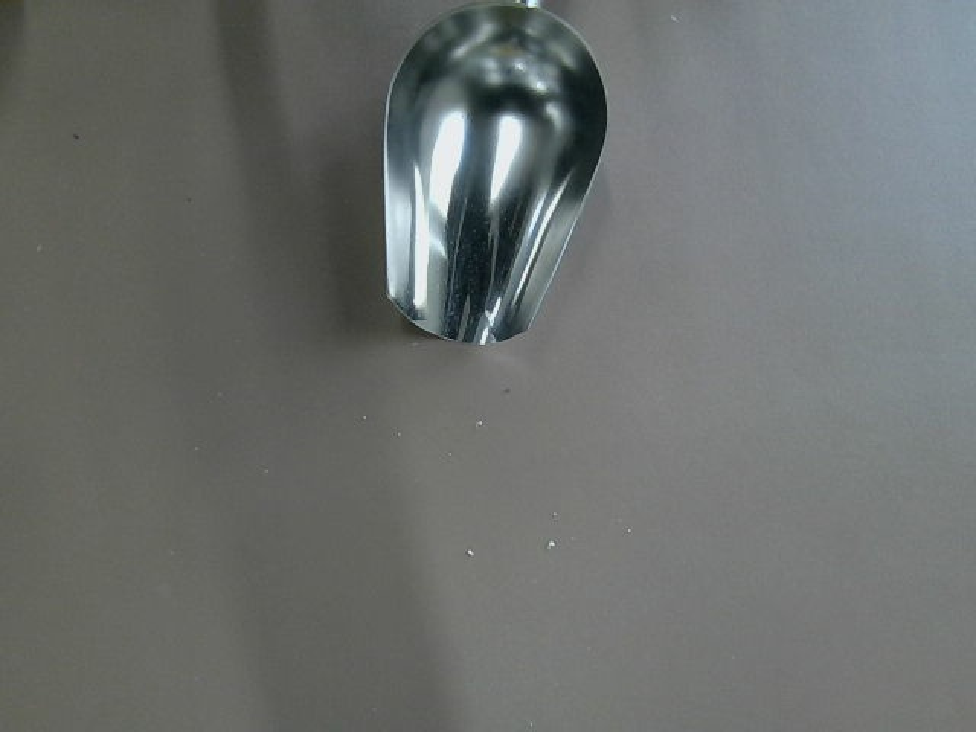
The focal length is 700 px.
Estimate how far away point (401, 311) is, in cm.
34.7
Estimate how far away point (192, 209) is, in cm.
34.8
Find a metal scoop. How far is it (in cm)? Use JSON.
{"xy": [488, 168], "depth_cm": 32.3}
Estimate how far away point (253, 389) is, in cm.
34.7
